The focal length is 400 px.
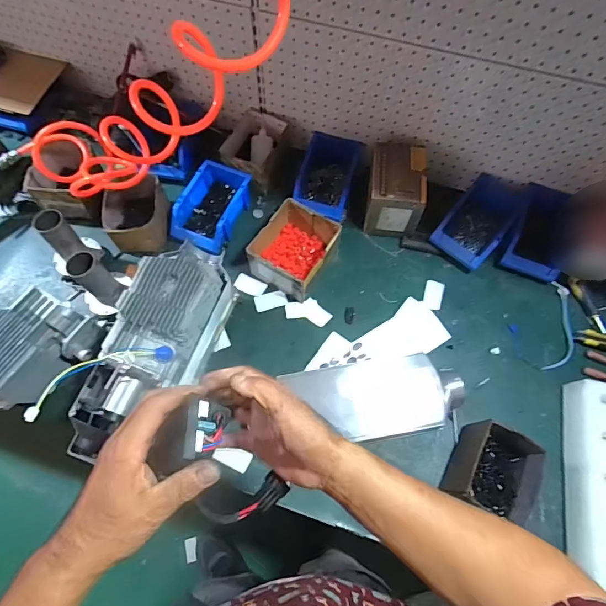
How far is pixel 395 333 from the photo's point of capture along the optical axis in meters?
0.80

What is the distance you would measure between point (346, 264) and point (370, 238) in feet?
0.28

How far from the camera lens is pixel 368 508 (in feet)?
1.20

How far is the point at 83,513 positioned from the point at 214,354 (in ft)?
1.57

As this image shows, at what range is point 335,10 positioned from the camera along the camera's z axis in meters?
0.66

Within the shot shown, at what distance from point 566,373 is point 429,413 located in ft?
0.95

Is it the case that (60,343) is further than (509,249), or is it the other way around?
(509,249)

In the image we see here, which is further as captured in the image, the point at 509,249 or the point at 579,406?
the point at 509,249

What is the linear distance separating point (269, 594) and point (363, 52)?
80.3 cm

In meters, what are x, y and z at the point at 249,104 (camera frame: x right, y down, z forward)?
(-0.119, -0.445, 0.896)

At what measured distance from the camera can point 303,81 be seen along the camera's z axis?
2.638 feet

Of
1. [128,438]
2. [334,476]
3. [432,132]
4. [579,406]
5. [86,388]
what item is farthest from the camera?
[432,132]

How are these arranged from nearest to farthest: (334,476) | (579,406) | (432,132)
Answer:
(334,476) → (579,406) → (432,132)

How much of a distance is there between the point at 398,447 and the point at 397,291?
12.21 inches

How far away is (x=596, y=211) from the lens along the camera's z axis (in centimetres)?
77.6

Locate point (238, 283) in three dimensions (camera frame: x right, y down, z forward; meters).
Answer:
(-0.135, -0.041, 0.841)

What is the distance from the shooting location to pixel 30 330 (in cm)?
68.8

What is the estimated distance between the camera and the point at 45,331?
70.2 cm

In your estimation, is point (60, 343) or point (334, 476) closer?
point (334, 476)

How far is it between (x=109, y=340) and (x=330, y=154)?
638 mm

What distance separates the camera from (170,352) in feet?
1.98

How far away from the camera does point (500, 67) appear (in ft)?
2.14

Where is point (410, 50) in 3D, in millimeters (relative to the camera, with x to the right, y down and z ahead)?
(183, -428, 678)
